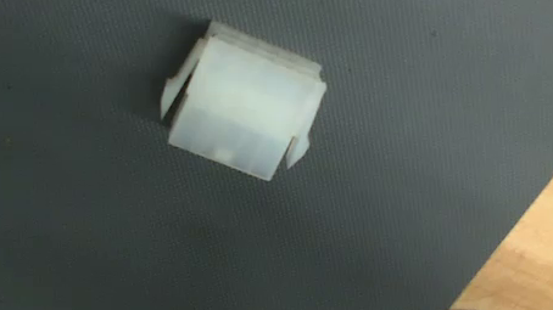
[request] Not the length, the width: how wide is the white terminal at (251, 101)?
(a) 60mm
(b) 28mm
[reply] b
